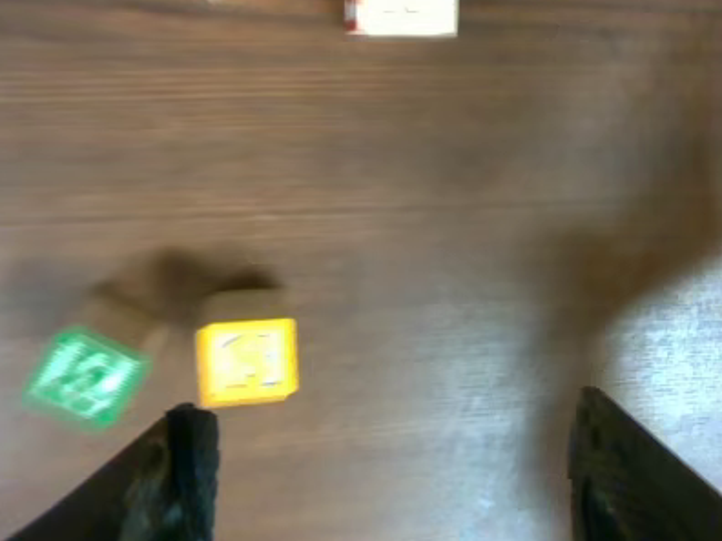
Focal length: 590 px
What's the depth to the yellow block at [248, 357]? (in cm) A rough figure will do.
21cm.

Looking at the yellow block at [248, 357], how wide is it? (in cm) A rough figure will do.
3cm.

